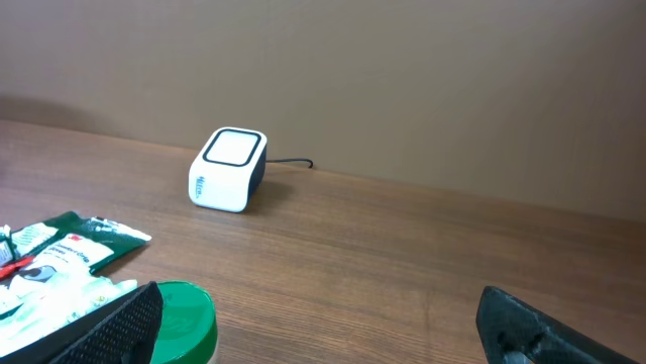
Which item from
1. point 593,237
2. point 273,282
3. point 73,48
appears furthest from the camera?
point 73,48

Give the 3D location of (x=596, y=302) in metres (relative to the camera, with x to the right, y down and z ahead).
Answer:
(0.326, 0.143, 0.382)

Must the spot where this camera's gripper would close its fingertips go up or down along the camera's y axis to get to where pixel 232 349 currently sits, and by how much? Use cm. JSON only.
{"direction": "down", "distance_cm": 10.9}

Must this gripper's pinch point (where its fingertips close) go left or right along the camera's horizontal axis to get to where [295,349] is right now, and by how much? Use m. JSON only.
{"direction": "left", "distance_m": 0.021}

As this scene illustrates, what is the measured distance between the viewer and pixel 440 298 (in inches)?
14.22

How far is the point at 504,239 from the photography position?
1.591 ft

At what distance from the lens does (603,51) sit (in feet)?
1.594

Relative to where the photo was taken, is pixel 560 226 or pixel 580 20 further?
pixel 560 226

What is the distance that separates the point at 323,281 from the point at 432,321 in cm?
12.0

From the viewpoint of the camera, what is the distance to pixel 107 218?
0.428 meters

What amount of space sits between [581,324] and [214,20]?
0.668 metres

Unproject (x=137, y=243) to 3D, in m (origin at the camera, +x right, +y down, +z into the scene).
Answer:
(-0.214, 0.073, 0.382)

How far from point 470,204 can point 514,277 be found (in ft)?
0.597

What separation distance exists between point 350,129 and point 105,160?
1.458ft

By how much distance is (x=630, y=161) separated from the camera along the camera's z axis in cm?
54.0

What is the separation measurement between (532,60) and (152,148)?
27.29 inches

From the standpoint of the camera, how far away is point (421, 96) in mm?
555

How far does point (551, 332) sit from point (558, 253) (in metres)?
0.500

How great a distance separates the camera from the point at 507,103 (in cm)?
53.7

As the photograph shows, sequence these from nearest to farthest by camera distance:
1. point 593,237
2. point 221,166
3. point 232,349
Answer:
1. point 232,349
2. point 221,166
3. point 593,237

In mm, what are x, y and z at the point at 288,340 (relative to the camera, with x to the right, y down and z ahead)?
(-29, 143, 293)

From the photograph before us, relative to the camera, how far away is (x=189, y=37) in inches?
22.94

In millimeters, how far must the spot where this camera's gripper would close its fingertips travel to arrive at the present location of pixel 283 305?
253

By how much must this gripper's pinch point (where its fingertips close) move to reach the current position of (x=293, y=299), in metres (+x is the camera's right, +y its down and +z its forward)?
(-0.027, 0.087, 0.242)

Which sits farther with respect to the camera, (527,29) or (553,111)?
(553,111)

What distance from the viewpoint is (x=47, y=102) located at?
0.689 m

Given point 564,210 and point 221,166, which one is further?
point 564,210
